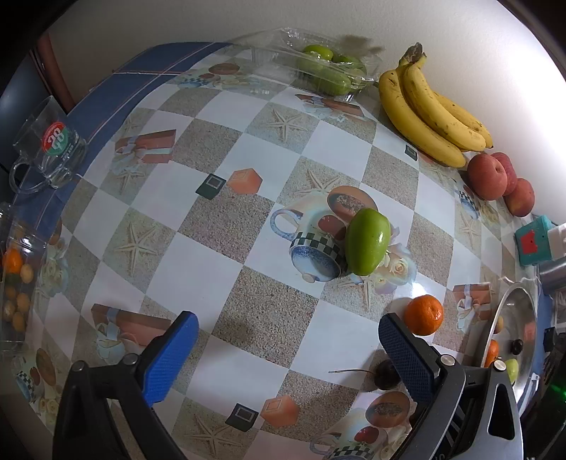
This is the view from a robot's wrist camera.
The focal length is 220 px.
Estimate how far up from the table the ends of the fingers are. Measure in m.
The tips are 0.036 m up.

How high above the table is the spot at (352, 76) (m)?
Its height is 0.042 m.

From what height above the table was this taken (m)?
The camera is at 0.171 m.

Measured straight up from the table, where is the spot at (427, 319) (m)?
It's 0.028 m up.

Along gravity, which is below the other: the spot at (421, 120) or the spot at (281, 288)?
The spot at (281, 288) is lower.

